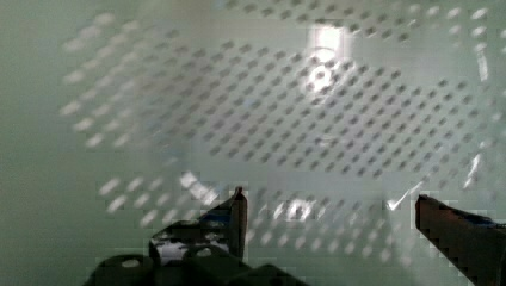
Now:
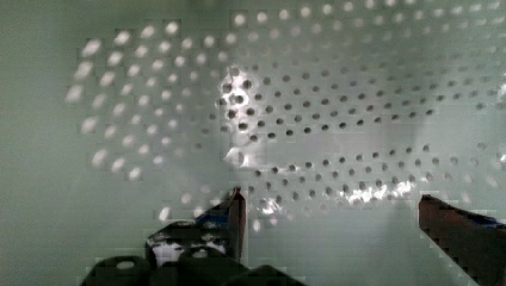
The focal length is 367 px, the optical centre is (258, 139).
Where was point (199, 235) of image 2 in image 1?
on the gripper
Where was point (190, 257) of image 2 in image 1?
on the gripper
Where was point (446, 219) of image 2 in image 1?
on the gripper
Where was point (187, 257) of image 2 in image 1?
on the gripper
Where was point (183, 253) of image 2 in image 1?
on the gripper
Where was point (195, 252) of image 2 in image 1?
on the gripper
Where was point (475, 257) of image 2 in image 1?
on the gripper
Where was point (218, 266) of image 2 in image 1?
on the gripper
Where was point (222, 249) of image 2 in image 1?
on the gripper
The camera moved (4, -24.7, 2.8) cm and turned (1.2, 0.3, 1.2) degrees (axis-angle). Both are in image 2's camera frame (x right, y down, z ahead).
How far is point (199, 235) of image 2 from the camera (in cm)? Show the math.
Match in image 1: it moves with the camera, so can't triangulate
Depth ≈ 11.6 cm
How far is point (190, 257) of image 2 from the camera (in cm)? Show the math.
Match in image 1: it moves with the camera, so can't triangulate
Depth ≈ 10.1 cm
